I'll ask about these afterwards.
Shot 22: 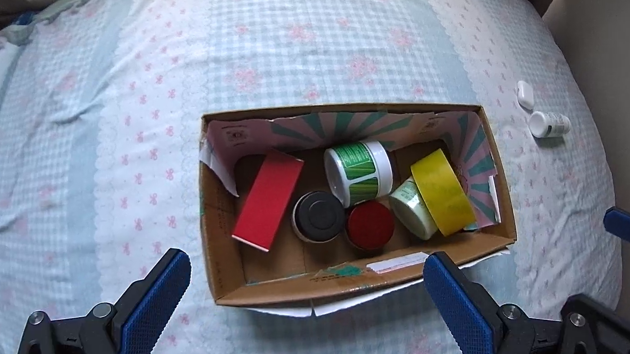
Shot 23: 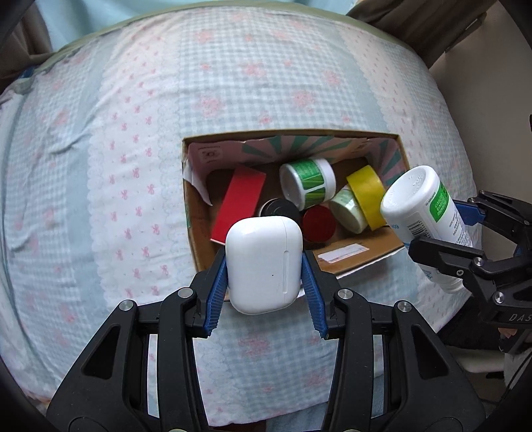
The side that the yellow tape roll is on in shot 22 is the right.
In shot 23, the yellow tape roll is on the right.
